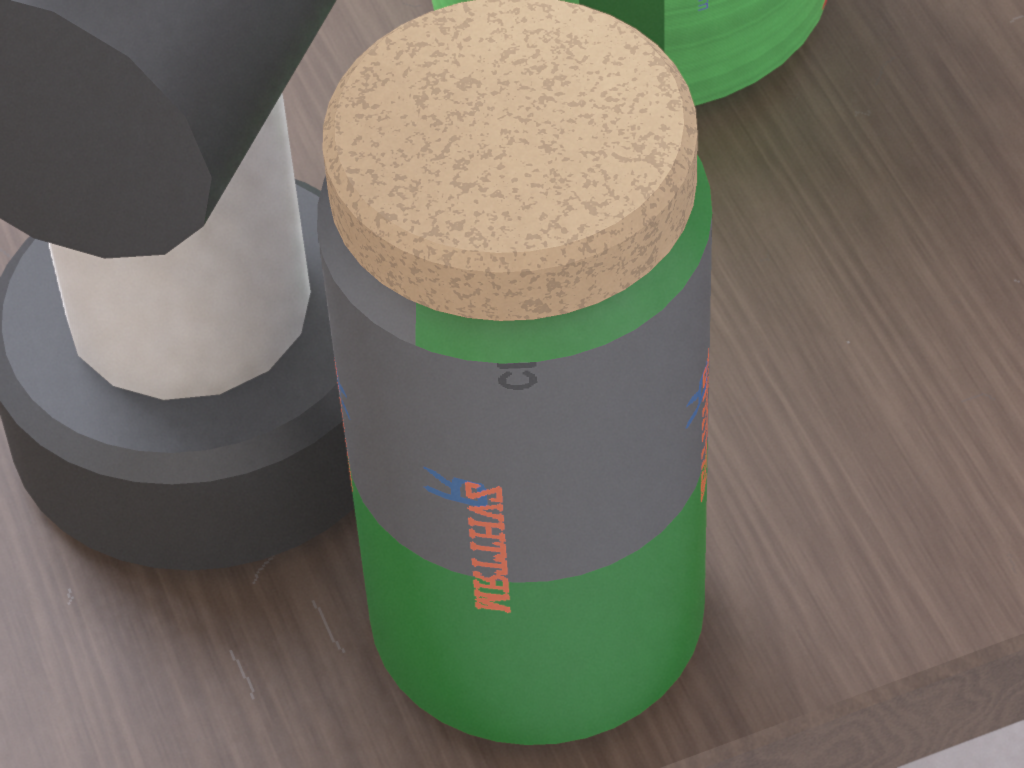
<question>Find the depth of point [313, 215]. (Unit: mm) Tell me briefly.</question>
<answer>577 mm.</answer>
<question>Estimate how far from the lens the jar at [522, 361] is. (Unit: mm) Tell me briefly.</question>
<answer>Roughly 452 mm from the viewpoint.</answer>
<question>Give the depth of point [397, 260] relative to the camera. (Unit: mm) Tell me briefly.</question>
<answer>445 mm.</answer>
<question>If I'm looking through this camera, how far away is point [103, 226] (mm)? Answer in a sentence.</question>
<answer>It's about 499 mm away.</answer>
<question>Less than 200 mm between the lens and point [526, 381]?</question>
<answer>no</answer>
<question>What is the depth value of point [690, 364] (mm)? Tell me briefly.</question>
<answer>Estimated at 478 mm.</answer>
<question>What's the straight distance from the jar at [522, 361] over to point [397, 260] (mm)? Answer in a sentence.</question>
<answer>My estimate is 24 mm.</answer>
